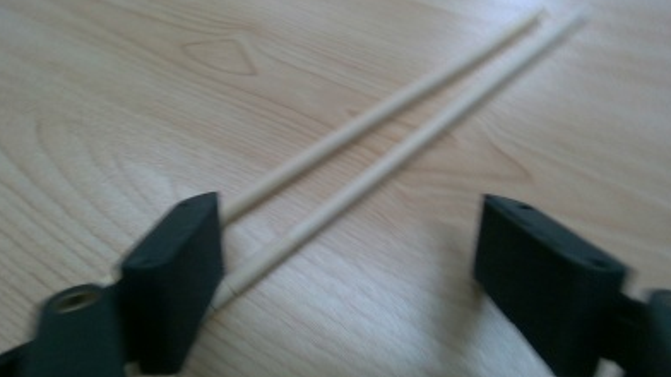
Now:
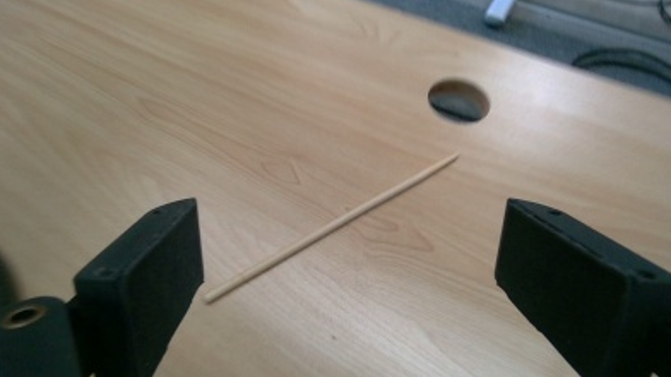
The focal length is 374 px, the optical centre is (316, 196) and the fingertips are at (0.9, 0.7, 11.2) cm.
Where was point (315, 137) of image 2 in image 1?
out of view
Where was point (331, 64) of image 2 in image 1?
out of view
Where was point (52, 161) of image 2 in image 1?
out of view
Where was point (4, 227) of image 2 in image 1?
out of view
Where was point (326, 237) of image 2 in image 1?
[317, 169]
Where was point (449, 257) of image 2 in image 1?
[563, 190]
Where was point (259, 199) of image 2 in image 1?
[176, 107]
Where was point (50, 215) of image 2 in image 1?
out of view
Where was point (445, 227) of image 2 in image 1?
[545, 134]
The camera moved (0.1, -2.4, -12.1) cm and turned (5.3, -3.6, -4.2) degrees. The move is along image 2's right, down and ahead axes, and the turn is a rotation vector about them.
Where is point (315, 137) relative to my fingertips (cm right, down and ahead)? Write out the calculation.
Match in image 1: out of view, so can't triangulate
Estimated depth ≈ 27.9 cm
Right of the camera = (x − centre x) × depth ÷ focal length = (315 − 316) × 27.9 ÷ 374 = -0.1 cm
Down from the camera = (y − centre y) × depth ÷ focal length = (137 − 196) × 27.9 ÷ 374 = -4.4 cm
From the fingertips = (right, down, depth) − fingertips = (-0.1, -4.4, 27.9) − (0.9, 0.7, 11.2) = (-1.0, -5.1, 16.7) cm
Would the fingertips close on that exact spot? no
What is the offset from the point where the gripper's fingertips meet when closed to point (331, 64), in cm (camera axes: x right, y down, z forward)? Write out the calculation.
Match in image 1: out of view, so can't triangulate
Estimated depth ≈ 32.1 cm
Right of the camera = (x − centre x) × depth ÷ focal length = (331 − 316) × 32.1 ÷ 374 = 1.3 cm
Down from the camera = (y − centre y) × depth ÷ focal length = (64 − 196) × 32.1 ÷ 374 = -11.3 cm
From the fingertips = (right, down, depth) − fingertips = (1.3, -11.3, 32.1) − (0.9, 0.7, 11.2) = (0.4, -12.0, 20.9) cm
Would the fingertips close on that exact spot? no
